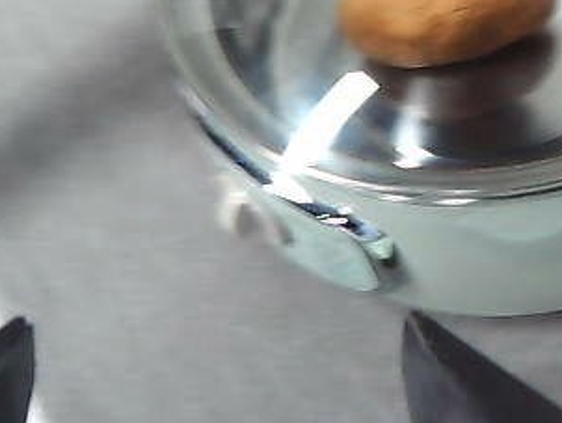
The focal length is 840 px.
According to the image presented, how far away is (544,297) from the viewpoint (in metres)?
0.338

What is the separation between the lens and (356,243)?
310 mm

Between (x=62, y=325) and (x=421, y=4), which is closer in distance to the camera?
(x=421, y=4)

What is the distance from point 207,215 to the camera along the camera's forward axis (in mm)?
447

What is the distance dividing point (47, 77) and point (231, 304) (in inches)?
7.87

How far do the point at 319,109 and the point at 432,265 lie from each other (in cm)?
11.9

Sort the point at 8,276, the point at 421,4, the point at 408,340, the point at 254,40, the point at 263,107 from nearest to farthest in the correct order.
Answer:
1. the point at 408,340
2. the point at 263,107
3. the point at 421,4
4. the point at 254,40
5. the point at 8,276

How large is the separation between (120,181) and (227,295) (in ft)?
0.317

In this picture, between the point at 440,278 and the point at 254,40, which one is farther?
the point at 254,40

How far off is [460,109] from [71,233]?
0.722 ft

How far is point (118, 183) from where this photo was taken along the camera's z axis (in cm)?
46.9

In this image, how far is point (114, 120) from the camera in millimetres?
487

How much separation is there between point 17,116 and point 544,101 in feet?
1.005

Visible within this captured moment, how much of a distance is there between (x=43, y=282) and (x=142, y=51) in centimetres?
15.0

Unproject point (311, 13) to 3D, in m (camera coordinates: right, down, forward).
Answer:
(0.016, -0.100, 0.421)

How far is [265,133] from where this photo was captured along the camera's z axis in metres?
0.305

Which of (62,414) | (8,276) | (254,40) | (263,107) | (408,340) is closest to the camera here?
(408,340)

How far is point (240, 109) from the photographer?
313mm

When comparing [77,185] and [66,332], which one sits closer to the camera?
[66,332]

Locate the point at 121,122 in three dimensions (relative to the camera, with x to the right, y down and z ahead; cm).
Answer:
(-9.3, -5.2, 48.6)

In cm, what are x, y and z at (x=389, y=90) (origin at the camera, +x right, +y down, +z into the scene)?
(5.2, -5.8, 40.2)

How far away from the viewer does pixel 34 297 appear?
1.495 ft

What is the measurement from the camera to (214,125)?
0.318 metres
